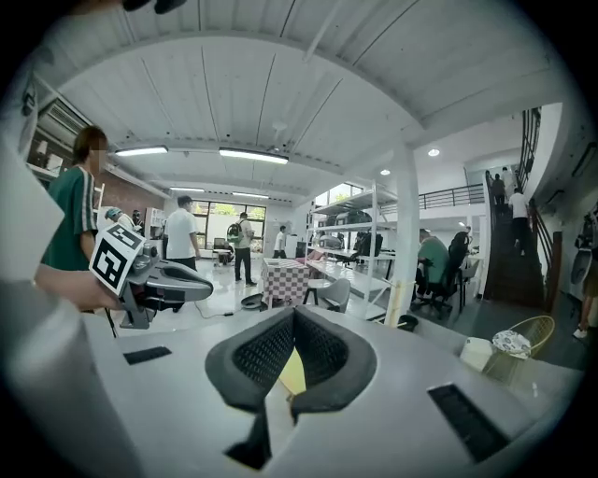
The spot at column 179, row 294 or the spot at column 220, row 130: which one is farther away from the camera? The spot at column 220, row 130.
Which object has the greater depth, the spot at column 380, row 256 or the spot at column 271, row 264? The spot at column 271, row 264.
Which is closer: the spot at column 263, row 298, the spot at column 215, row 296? The spot at column 263, row 298.
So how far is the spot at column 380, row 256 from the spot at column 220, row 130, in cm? 312 centimetres.
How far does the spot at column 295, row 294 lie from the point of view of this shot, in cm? 202 centimetres.
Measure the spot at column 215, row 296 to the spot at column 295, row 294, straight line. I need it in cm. 151 centimetres.
